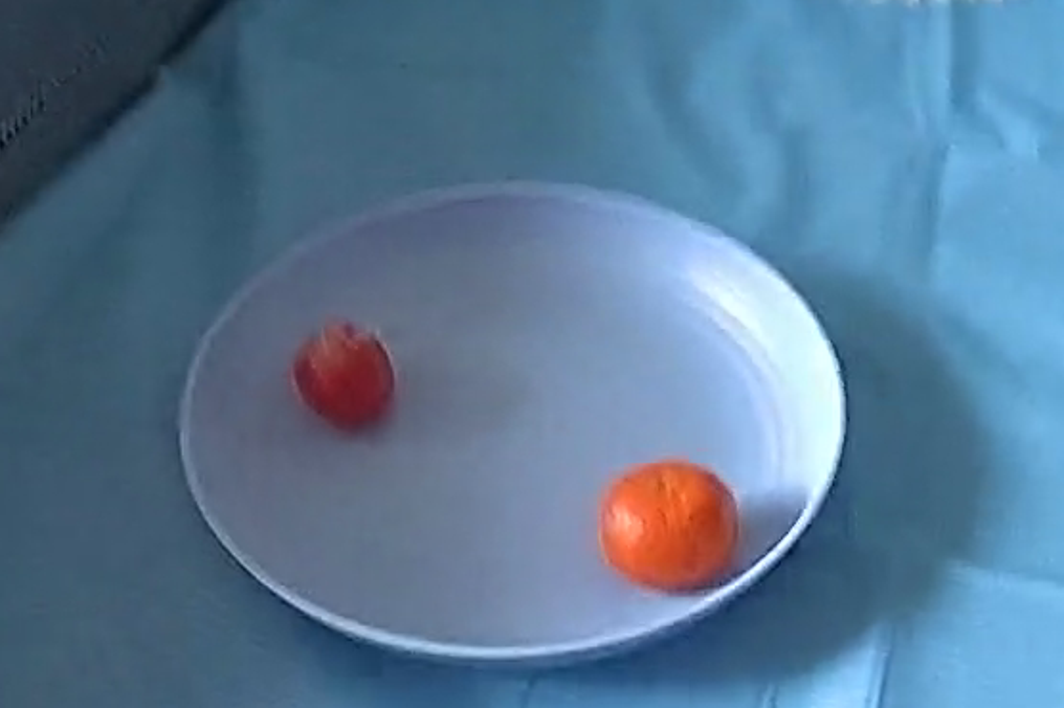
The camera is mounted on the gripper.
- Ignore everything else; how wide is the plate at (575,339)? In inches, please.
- Approx. 7.7 in
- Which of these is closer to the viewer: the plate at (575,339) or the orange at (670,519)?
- The orange
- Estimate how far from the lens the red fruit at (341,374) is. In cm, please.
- Approx. 43.9 cm
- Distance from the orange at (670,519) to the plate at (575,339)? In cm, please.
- Approx. 10.0 cm
